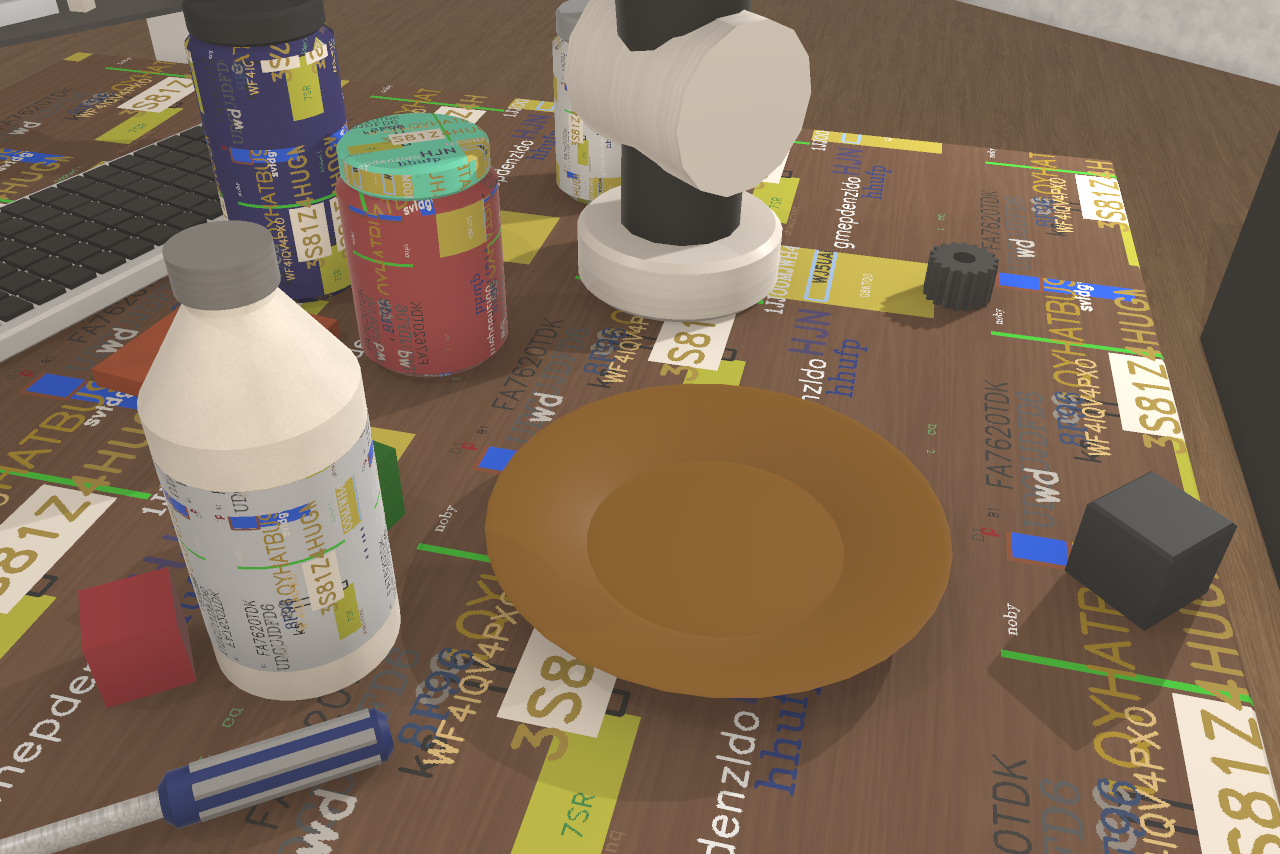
From the lens, the plate located at (718, 540) is about 18 in away.
The depth at the bottle located at (268, 472) is 13 in.
The image puts the point at (729, 317) at a depth of 23 in.
The screwdriver located at (229, 781) lies at roughly 13 in from the camera.
